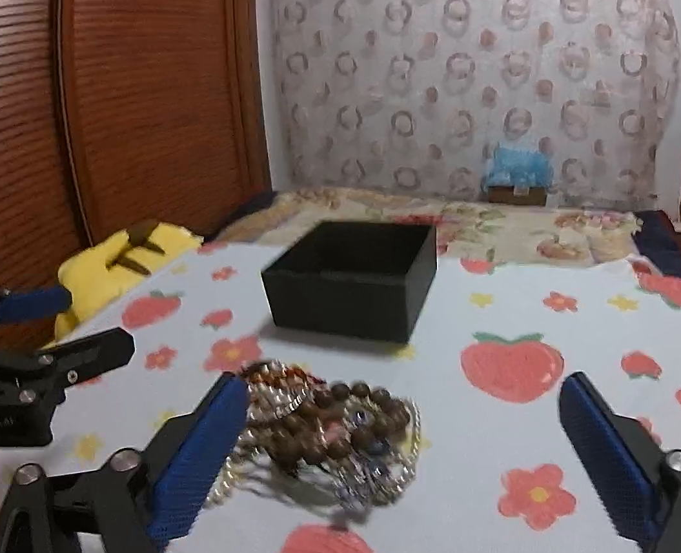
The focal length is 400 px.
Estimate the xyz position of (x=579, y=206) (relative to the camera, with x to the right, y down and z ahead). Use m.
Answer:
(1.297, -0.385, 1.867)

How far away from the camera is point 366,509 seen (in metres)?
0.19

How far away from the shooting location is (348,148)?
2285 millimetres

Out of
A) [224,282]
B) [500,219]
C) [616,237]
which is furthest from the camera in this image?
[500,219]

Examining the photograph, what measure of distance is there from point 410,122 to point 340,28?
2.319 feet

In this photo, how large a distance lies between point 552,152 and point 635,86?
2.029ft

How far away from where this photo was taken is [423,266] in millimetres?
343

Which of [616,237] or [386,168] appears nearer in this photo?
[616,237]

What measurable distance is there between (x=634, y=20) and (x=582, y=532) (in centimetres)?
227.4

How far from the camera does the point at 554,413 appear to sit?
0.22 meters

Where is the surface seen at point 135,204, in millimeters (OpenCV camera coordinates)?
(-591, -198, 1015)

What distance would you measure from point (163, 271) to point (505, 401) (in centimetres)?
46.7

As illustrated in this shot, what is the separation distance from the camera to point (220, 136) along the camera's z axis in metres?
1.32

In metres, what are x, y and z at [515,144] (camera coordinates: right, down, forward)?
(0.928, -0.719, 1.915)

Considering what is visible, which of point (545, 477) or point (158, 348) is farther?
point (158, 348)

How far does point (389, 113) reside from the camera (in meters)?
2.09

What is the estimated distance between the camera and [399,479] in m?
0.20

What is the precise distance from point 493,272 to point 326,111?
2089 millimetres

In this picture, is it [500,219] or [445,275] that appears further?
[500,219]

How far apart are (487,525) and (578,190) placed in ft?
7.02

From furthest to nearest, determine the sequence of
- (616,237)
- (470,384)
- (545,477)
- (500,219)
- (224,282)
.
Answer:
(500,219) > (616,237) > (224,282) > (470,384) > (545,477)

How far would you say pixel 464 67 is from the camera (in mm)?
1827

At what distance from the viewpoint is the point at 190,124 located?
1.17 metres
